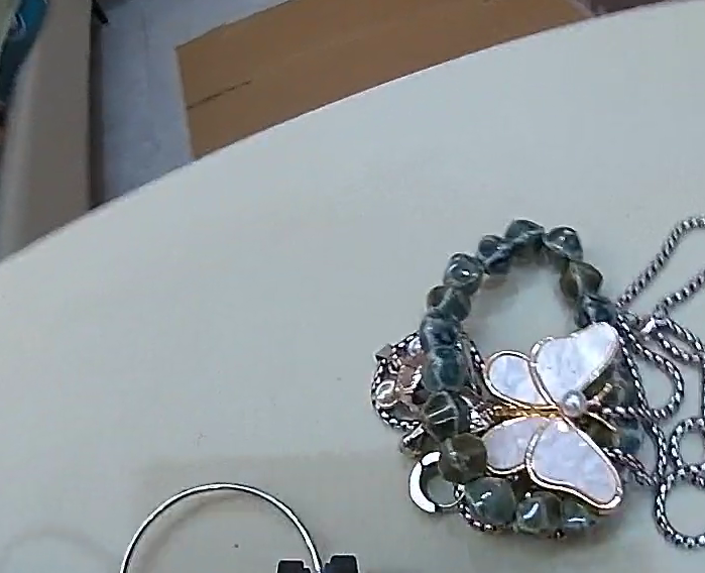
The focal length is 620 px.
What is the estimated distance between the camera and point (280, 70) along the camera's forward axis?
3.287 feet

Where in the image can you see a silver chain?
[692,423]

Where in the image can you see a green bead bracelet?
(455,294)

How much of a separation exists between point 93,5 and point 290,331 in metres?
1.447

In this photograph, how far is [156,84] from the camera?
3.598ft

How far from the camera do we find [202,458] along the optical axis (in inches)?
5.96

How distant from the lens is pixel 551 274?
0.155 m

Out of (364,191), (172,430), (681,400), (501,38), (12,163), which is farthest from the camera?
(501,38)

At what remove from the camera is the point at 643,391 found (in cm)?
13.2

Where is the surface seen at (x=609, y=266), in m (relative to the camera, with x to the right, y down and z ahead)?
(0.066, -0.007, 0.152)

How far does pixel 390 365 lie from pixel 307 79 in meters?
0.895

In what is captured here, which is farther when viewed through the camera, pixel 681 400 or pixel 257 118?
pixel 257 118

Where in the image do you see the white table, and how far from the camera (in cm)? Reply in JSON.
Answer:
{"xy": [100, 353], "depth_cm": 18.0}

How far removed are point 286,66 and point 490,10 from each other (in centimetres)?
35.3

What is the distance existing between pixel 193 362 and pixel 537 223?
0.335 ft

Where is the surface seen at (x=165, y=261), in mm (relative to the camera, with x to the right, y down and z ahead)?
(-59, -9, 193)

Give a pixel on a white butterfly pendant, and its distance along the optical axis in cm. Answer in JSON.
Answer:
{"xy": [557, 413], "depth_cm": 12.7}

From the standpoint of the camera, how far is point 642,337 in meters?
0.139

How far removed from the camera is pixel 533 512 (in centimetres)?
11.5

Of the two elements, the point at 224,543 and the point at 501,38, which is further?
the point at 501,38

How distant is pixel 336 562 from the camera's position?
0.112 m

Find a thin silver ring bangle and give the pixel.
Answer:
(148, 545)
